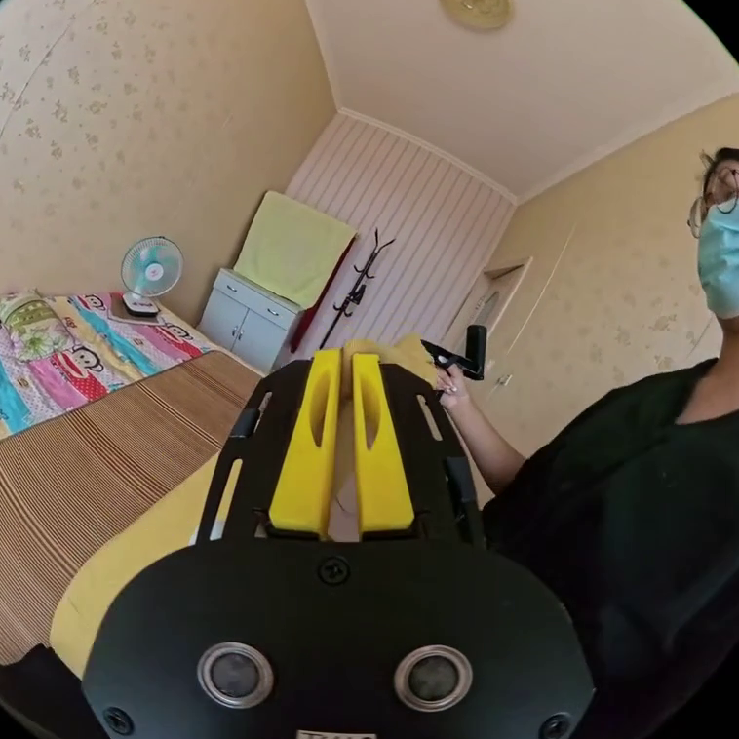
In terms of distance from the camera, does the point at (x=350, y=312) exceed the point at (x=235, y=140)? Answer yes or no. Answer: yes
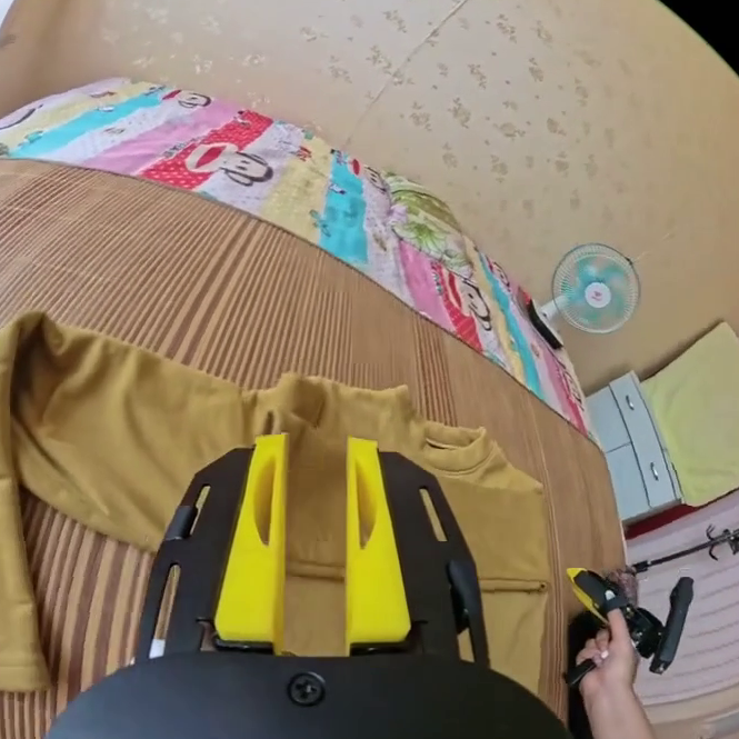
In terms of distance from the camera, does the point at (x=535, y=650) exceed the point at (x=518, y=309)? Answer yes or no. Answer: no
